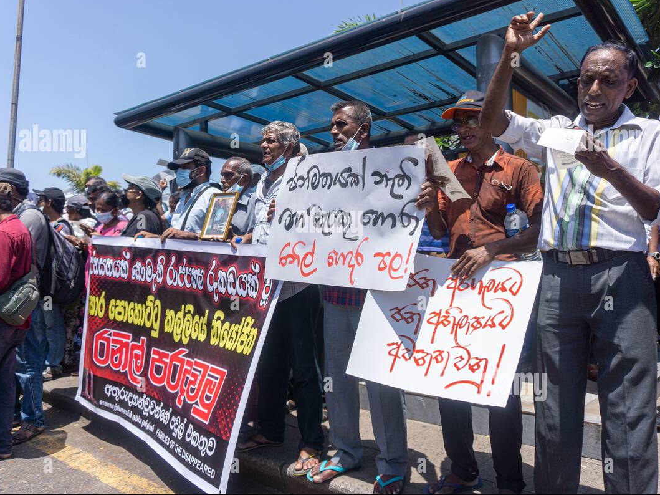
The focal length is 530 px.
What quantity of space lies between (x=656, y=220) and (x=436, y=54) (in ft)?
13.7

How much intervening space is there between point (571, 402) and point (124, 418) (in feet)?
10.1

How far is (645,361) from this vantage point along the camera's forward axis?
6.81 feet

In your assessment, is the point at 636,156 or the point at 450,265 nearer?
the point at 636,156

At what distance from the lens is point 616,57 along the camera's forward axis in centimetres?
213

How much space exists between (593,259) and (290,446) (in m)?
2.35

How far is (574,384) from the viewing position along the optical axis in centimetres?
224

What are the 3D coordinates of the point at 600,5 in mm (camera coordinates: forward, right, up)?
(4470, 2255, 2013)

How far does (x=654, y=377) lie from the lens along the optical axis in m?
2.09

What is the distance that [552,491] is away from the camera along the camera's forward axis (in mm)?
2286

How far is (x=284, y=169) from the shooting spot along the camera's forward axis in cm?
363

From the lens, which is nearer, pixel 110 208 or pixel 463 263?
pixel 463 263

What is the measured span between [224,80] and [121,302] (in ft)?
10.9

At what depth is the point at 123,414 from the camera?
3.93m

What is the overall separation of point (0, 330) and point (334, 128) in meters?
2.74

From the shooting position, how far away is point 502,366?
7.44 ft

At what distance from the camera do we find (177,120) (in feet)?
25.9

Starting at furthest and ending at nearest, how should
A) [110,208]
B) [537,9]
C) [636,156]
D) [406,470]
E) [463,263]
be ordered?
[110,208], [537,9], [406,470], [463,263], [636,156]

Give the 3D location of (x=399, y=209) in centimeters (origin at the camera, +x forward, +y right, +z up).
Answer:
(262, 34, 18)

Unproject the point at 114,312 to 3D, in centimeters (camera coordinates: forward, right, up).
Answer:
(427, -172, -52)

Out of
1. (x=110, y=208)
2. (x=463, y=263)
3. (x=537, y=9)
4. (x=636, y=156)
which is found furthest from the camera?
(x=110, y=208)

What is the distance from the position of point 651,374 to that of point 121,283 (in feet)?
12.0

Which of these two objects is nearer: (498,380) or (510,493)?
(498,380)
